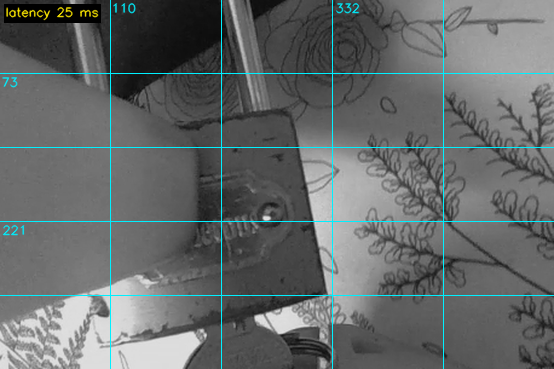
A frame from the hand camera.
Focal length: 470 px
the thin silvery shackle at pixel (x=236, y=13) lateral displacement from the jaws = left 12 millimetres
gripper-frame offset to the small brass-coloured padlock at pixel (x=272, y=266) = left 7 millimetres / up 35 millimetres / back 21 millimetres
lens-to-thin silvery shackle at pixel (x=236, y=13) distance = 65 millimetres
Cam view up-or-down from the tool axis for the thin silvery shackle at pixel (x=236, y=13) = up
